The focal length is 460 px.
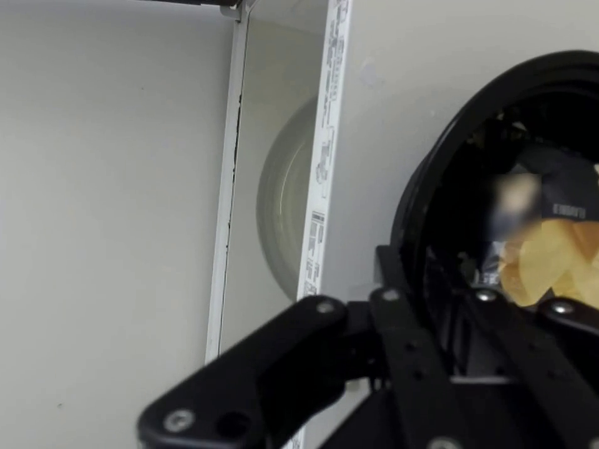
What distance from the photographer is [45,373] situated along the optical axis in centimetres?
47.6

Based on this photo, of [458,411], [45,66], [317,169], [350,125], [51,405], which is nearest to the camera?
[458,411]

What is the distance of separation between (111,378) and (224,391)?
468 mm

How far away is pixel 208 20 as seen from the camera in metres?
0.48

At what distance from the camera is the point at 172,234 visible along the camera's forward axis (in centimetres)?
50.0

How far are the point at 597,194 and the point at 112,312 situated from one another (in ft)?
1.49

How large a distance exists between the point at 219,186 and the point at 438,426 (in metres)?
0.46

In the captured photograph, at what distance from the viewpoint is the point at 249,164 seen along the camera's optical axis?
1.539ft

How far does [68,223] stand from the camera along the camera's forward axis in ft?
1.52

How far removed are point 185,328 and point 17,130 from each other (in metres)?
0.26

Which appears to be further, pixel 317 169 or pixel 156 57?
pixel 156 57

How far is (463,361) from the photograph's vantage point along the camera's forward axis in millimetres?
127

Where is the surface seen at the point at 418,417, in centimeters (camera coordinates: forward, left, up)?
(7.3, -1.9, -3.1)

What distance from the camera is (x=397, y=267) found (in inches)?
5.76

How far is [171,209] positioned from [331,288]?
315 millimetres

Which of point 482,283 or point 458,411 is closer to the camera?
point 458,411

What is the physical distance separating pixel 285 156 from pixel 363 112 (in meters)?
0.27

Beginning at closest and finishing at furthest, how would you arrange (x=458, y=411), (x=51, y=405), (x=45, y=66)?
(x=458, y=411), (x=45, y=66), (x=51, y=405)

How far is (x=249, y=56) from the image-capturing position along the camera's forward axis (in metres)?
0.45

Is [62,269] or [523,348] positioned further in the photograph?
[62,269]

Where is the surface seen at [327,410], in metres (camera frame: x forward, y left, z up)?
(0.229, -0.014, -0.094)

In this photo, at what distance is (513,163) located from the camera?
19.7 centimetres

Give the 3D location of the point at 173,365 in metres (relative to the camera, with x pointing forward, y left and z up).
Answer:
(0.521, 0.140, -0.157)
